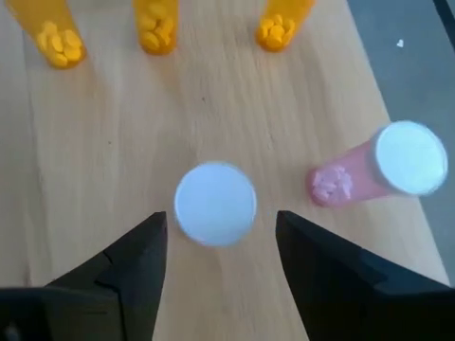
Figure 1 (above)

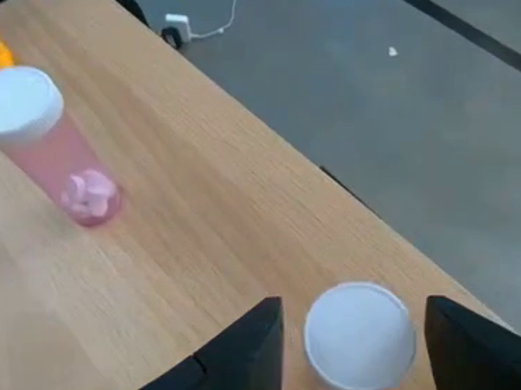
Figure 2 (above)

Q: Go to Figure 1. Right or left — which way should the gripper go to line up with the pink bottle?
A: right
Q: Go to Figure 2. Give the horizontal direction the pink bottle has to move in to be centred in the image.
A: right
